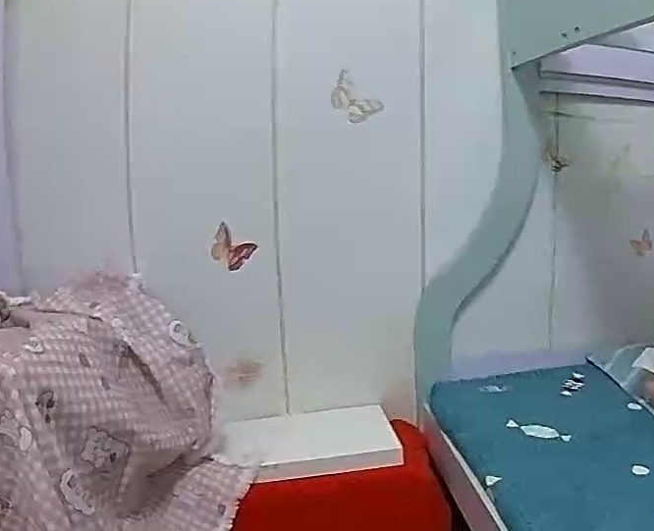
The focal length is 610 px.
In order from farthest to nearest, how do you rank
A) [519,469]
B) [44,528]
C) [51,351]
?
[519,469] → [51,351] → [44,528]

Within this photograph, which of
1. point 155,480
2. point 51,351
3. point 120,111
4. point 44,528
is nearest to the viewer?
point 44,528

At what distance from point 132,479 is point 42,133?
969 mm

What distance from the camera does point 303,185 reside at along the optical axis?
162.7 cm

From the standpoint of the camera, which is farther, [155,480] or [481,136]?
[481,136]

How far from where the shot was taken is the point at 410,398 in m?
1.735

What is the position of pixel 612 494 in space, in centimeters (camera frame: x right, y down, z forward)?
(56.8, 44.3, 104.9)

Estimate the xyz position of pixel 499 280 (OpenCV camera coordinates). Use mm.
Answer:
(491, 35, 1695)

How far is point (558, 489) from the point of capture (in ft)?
3.600

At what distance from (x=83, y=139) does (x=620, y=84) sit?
1519 mm

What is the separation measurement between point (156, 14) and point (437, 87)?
2.600 ft

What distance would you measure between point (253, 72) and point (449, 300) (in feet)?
2.733

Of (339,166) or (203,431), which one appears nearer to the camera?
(203,431)

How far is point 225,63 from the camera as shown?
155.8 cm

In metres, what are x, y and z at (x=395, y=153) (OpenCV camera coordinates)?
(0.178, -0.308, 1.630)

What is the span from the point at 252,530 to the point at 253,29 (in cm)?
128.7

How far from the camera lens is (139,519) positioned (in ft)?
3.941

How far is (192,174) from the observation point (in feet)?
5.231

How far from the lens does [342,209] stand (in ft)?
5.394

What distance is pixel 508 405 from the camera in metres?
1.521

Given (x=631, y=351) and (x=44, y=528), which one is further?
(x=631, y=351)

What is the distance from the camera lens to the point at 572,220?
5.542ft

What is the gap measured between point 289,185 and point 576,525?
1.100 m
